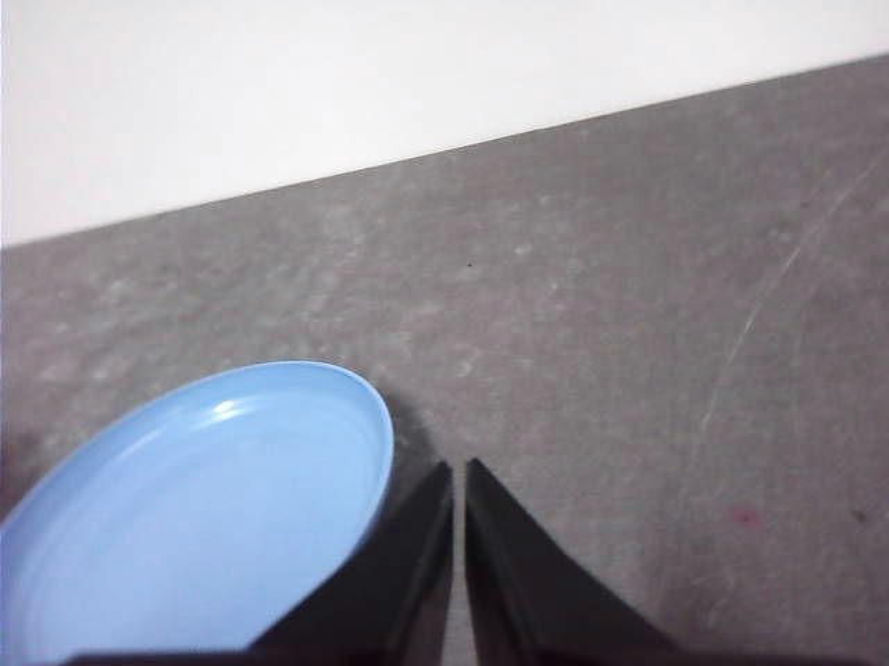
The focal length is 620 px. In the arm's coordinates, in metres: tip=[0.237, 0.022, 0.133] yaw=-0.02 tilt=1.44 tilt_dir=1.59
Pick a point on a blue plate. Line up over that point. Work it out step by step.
Blue plate: at (209, 514)
Spot straight below the gripper: below the picture
Offset right in the picture ≈ -0.161 m
Offset up in the picture ≈ 0.135 m
Picture right, in the arm's axes = (cos(yaw), sin(yaw)) = (cos(-0.02), sin(-0.02)) = (1.000, -0.020)
Picture up, in the arm's axes = (-sin(yaw), cos(yaw)) = (0.020, 1.000)
Move = offset right × picture right + offset up × picture up = -0.161 × (1.000, -0.020) + 0.135 × (0.020, 1.000) = (-0.158, 0.138) m
New position = tip + move = (0.237, 0.022) + (-0.158, 0.138) = (0.079, 0.160) m
Distance to move = √((-0.158)² + 0.138²) = 0.210 m
Lined up before the move (within 0.02 m)? 0.210 ≥ 0.02, so no
